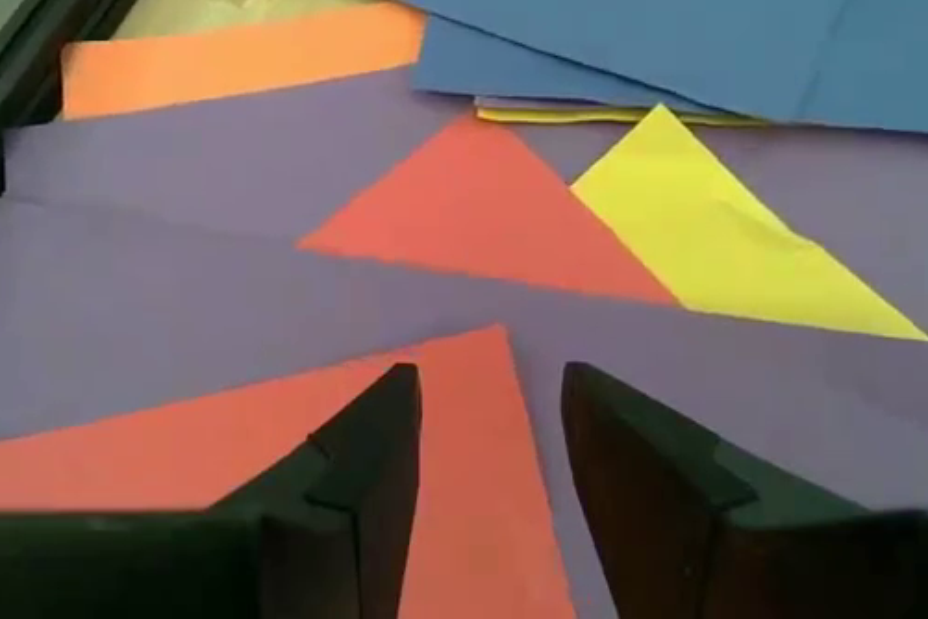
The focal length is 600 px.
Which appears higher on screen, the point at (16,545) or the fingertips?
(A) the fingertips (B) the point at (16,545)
A
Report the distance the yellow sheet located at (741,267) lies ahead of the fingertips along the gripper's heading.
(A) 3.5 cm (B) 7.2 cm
B
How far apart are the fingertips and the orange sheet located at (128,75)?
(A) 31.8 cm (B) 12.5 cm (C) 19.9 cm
C
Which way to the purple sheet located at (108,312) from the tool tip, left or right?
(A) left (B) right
A
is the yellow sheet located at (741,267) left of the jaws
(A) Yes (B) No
B
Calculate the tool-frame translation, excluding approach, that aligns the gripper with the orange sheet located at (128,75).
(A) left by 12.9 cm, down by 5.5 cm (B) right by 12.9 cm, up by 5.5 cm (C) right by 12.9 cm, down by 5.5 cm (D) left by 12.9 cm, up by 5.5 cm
D
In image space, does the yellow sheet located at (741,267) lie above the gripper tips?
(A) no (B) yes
B
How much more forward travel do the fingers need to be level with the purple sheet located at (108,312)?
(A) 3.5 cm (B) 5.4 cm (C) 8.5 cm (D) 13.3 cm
C
